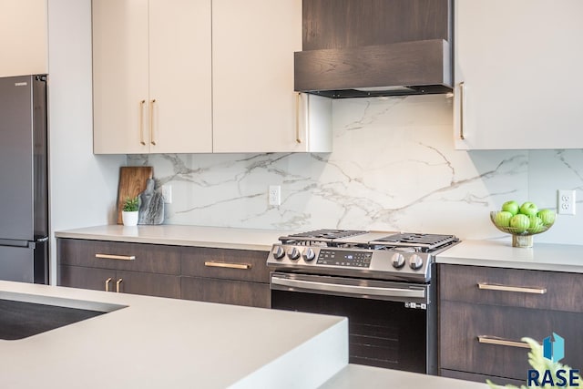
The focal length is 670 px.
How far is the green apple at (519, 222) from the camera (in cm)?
285.2
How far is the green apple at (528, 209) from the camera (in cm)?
291.2
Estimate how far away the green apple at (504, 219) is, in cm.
290.2
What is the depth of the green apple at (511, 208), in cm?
293.8
